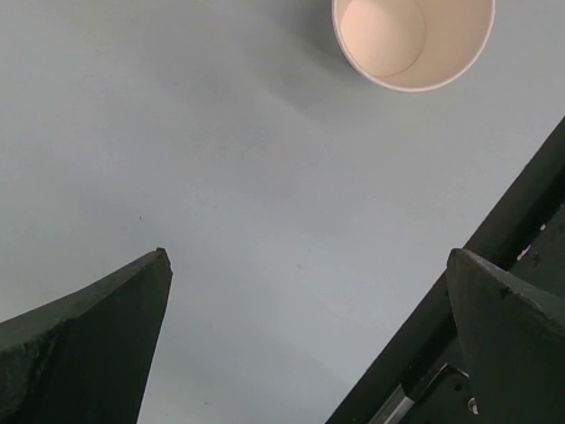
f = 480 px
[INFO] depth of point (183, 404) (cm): 40
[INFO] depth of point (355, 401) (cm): 40
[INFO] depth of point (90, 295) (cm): 11
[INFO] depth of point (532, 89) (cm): 34
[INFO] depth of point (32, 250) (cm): 37
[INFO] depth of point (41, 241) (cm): 37
